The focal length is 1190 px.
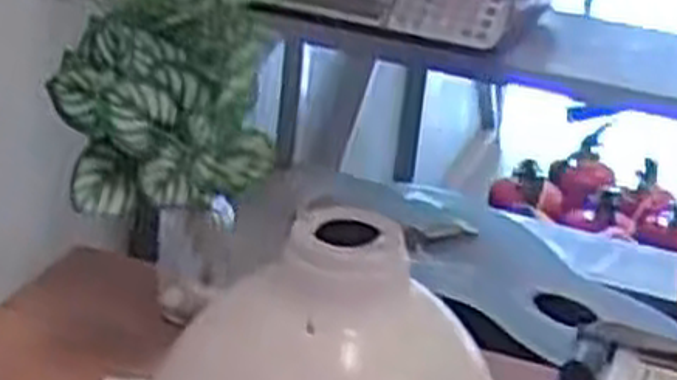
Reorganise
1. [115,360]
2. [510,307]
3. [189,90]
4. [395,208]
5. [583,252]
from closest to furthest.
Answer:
1. [189,90]
2. [115,360]
3. [510,307]
4. [395,208]
5. [583,252]

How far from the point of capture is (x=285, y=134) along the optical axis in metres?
2.159

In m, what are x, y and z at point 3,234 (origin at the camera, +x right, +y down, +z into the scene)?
(-0.411, 0.055, 1.487)

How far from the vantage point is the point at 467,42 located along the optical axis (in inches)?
51.44

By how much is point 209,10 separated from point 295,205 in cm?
54.6

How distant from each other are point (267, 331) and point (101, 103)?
0.207 m

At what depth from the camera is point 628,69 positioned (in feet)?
4.393

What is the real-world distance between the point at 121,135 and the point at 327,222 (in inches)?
6.47

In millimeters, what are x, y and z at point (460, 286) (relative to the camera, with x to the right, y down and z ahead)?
(135, 106, 1306)

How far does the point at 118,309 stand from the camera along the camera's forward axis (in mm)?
1046

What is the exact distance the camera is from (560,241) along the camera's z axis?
163.0cm

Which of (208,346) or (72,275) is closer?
(208,346)

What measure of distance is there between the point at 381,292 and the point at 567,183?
5.193 ft

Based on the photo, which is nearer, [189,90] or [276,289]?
[276,289]

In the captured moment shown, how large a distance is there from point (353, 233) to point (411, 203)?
2.257ft

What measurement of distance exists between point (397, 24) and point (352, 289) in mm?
611

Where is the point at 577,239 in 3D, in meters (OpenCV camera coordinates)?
(0.333, 0.069, 1.641)

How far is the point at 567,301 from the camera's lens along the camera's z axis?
4.433 ft

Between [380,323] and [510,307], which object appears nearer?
[380,323]

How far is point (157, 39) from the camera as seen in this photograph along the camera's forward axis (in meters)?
0.886

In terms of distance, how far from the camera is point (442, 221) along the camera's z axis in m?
1.458

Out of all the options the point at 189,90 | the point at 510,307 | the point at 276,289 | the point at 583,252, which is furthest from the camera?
the point at 583,252

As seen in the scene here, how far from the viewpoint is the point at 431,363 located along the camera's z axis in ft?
2.713
